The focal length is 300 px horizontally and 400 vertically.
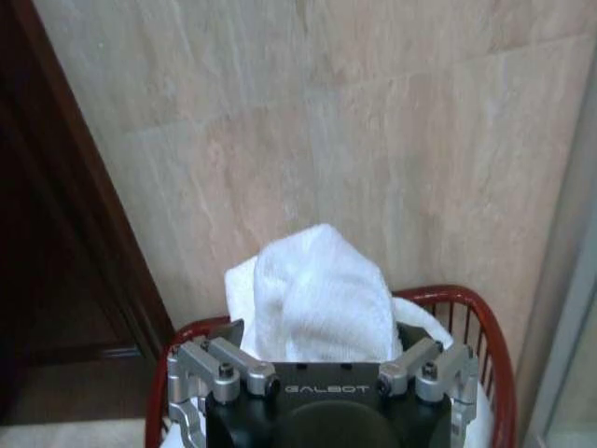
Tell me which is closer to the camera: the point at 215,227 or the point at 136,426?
the point at 215,227

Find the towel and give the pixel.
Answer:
(322, 294)

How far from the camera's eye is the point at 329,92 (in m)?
0.30

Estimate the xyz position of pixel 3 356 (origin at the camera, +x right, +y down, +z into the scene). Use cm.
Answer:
(-66.7, 21.0, 67.0)

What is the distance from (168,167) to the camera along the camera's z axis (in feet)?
1.14

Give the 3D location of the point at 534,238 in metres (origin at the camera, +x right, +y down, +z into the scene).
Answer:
(0.270, 0.007, 0.349)

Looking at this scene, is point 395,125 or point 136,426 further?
point 136,426

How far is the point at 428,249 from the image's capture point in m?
0.37

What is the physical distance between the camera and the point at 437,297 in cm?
37.1

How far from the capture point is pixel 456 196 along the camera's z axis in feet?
1.10

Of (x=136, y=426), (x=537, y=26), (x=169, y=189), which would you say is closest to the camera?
(x=537, y=26)

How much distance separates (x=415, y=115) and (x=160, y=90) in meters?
0.26

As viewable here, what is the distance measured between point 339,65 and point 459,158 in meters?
0.15

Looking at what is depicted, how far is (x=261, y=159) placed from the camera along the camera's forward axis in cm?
33.5

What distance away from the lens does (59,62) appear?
0.995 ft

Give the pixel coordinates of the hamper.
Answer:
(490, 350)

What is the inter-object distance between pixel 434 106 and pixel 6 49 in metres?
0.41

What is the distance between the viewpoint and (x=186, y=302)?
438 millimetres

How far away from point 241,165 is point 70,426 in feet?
2.65
